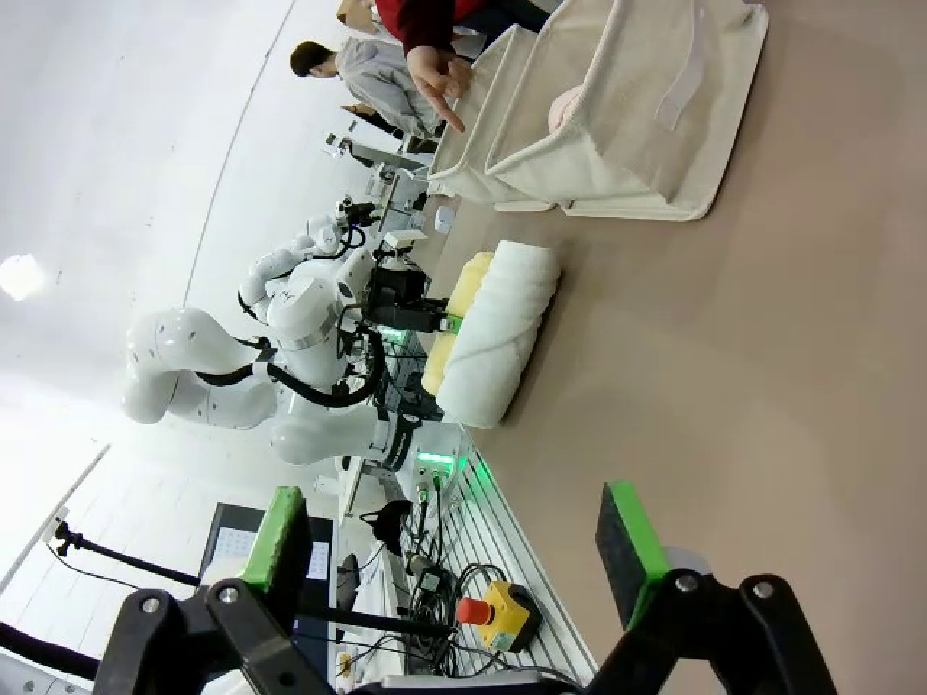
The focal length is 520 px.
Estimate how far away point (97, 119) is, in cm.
377.3
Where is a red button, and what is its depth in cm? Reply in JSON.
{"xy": [471, 611], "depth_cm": 64.8}
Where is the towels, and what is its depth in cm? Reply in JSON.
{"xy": [500, 340], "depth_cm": 56.3}
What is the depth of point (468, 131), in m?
0.85
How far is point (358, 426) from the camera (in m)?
1.04
